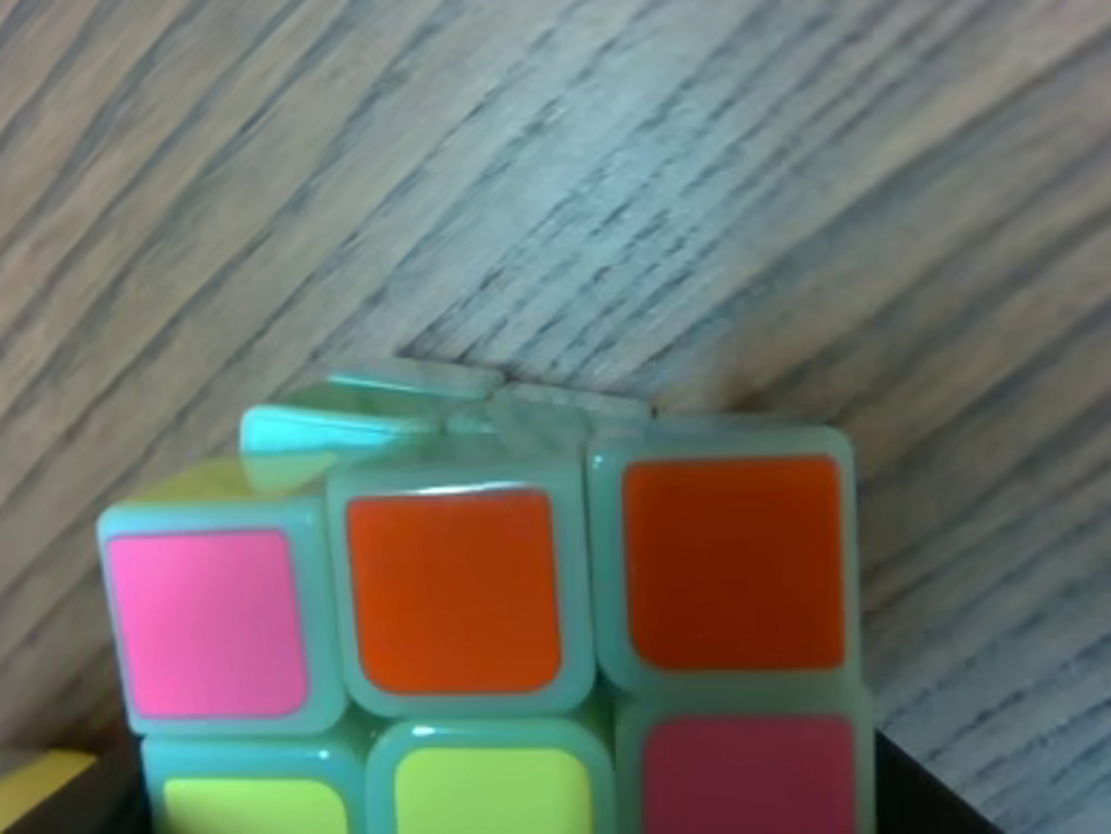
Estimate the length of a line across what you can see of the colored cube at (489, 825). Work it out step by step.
Physical size: about 1.8 cm
Endpoints: (370, 825), (614, 825)
Apparent size = 614 - 370 = 244 px
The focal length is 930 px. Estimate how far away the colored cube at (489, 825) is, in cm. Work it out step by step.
Distance from the camera = focal length * physical size / apparent size = 930 * 1.8 / 244 = 6.9 cm
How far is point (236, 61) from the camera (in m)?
0.13
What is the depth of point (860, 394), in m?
0.12
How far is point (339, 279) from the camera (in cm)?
12.9
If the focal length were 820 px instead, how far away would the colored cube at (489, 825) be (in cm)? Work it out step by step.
Distance from the camera = focal length * physical size / apparent size = 820 * 1.8 / 244 = 6.0 cm
